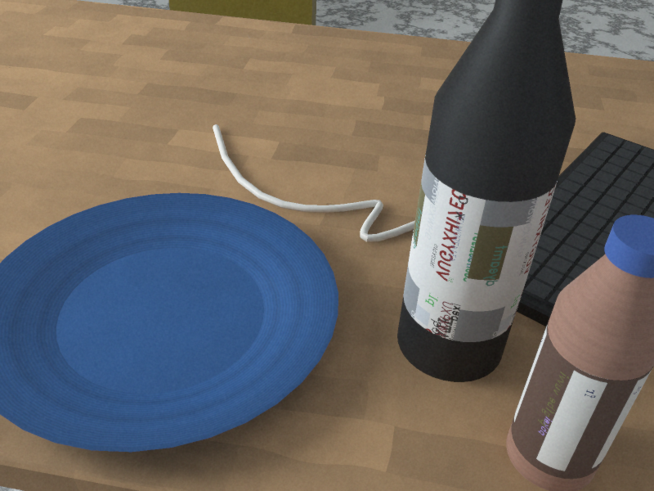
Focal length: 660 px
Question: need distance the bottle at <589, 364> to the plate at <159, 321>
Tell me briefly.
Answer: approx 0.292 m

Question: quick q: the bottle at <589, 364> under 0.5 m from the cam? Answer yes or no.
Answer: yes

Question: If I'm looking through this camera, how far away is the plate at <159, 321>? Tell me briefly.
Answer: Maybe 0.473 m.

Question: the spot at pixel <516, 390> vs the spot at pixel <465, 60>, which is further away
Tell me briefly.
Answer: The spot at pixel <516, 390> is farther.

Question: What depth does the camera see the spot at pixel <232, 28> at? Tell me briefly.
Answer: Roughly 0.917 m.

Question: I wonder if the spot at pixel <508, 265> is further away from the camera than the spot at pixel <598, 233>. Answer yes or no.
Answer: no

